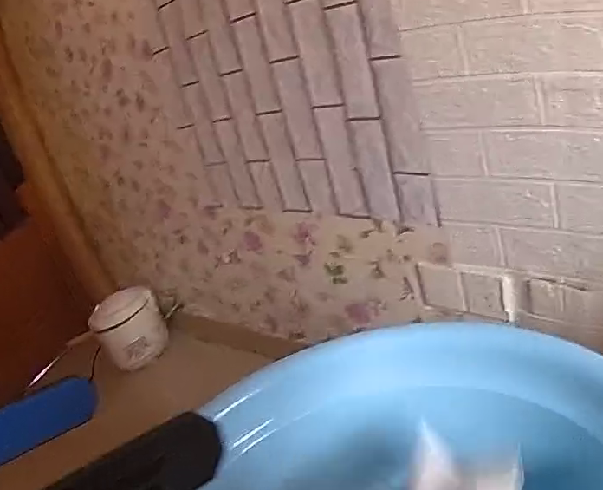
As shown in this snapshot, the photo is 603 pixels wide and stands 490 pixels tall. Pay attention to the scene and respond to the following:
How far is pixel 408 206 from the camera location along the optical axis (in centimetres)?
85.9

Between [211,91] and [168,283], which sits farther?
[168,283]

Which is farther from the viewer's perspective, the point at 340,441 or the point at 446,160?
the point at 446,160

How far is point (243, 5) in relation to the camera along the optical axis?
885 mm

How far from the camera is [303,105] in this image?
0.909 meters

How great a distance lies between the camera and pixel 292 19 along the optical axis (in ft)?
2.721

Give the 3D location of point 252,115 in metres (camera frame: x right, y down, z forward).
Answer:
(-0.104, -0.253, 1.018)

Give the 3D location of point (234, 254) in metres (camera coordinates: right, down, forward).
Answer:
(-0.168, 0.019, 1.333)

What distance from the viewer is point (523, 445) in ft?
0.711

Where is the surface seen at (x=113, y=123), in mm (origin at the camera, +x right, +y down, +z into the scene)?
(-545, -367, 1437)

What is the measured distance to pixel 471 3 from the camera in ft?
2.003

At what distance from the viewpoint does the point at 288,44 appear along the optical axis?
86.5cm

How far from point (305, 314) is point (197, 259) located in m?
0.409

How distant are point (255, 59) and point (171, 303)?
1.062 meters

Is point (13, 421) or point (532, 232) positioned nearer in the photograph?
point (13, 421)

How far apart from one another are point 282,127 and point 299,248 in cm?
27.4

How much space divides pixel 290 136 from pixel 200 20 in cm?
31.5

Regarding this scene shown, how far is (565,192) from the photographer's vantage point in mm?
641

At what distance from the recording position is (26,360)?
2024mm

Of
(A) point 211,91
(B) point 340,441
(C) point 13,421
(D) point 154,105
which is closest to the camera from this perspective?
(C) point 13,421

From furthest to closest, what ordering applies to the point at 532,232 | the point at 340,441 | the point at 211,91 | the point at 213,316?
the point at 213,316
the point at 211,91
the point at 532,232
the point at 340,441

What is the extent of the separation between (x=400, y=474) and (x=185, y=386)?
1350mm

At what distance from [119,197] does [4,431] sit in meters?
1.594
